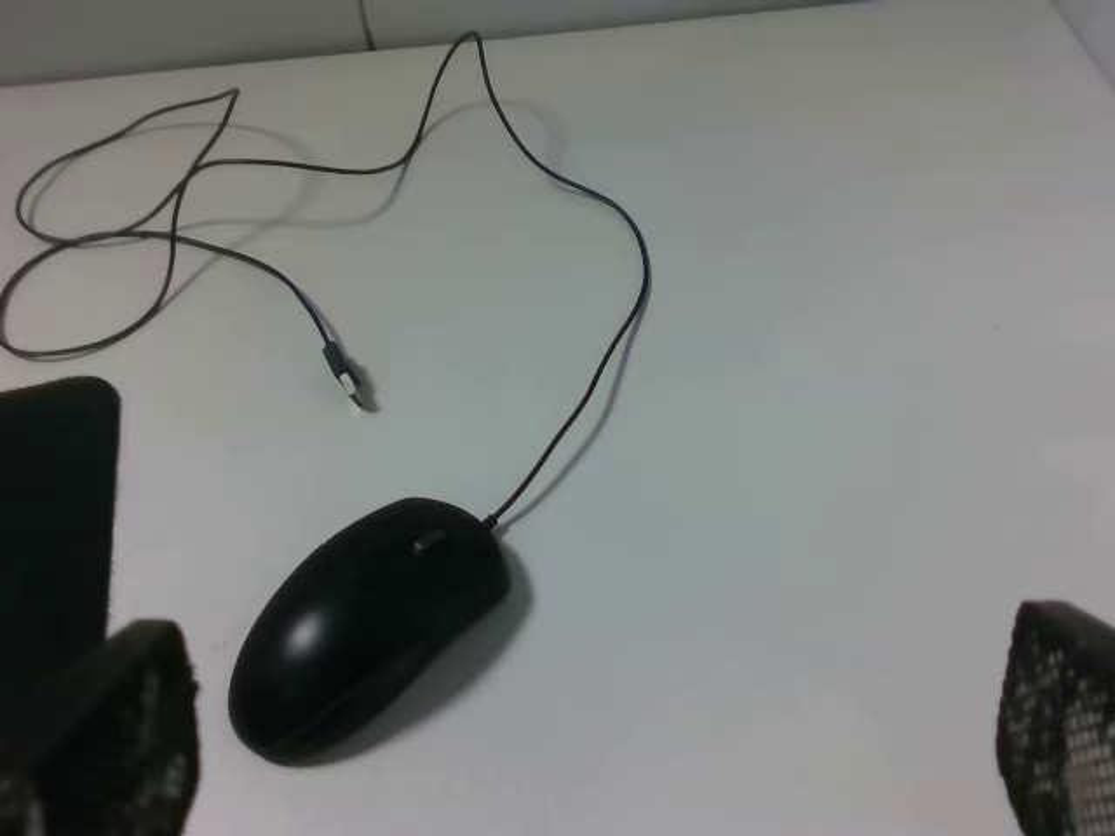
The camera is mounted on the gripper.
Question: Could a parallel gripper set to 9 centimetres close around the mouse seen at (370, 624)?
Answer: Yes

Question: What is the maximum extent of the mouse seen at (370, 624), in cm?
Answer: Around 11.0 centimetres, longest side.

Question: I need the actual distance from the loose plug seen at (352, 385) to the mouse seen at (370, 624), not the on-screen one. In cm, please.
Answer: About 13.8 centimetres.

